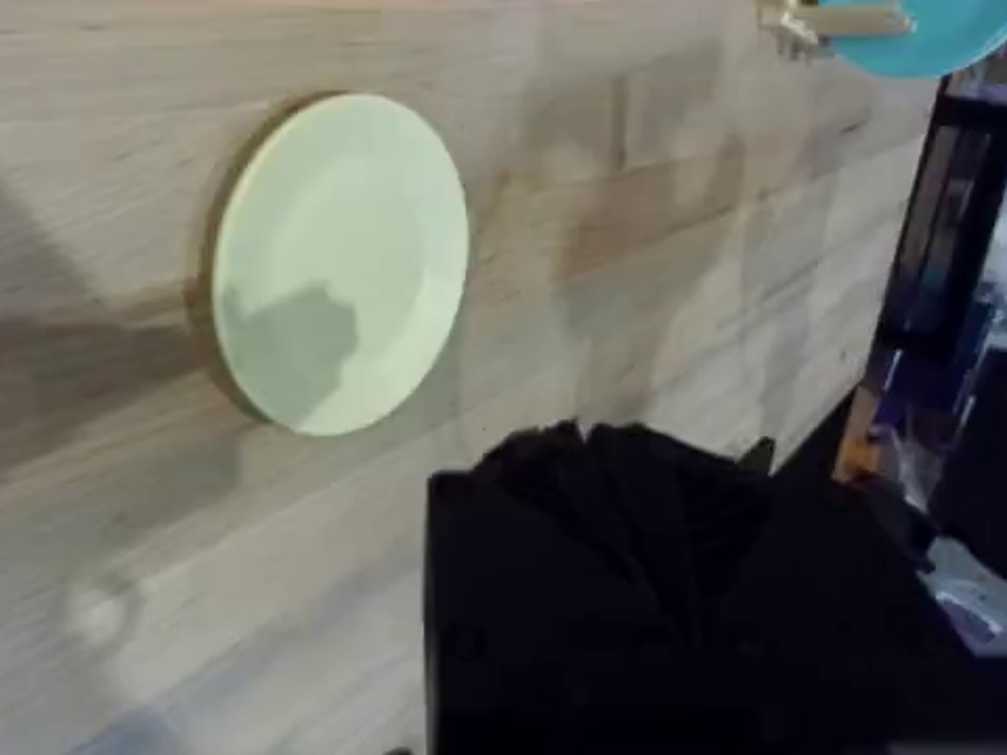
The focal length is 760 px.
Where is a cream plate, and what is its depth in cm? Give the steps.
Position in the image: (343, 263)
Edges: (294, 430), (378, 95)
Size in the image = √((378 − 294)² + (430 − 95)²) = 345 px
Physical size ≈ 11.4 cm
Distance from the camera = focal length × physical size / size in the image = 760 × 11.4 / 345 = 25.1 cm
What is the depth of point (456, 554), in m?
0.145
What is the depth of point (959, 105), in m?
1.139
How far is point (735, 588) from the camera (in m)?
0.137
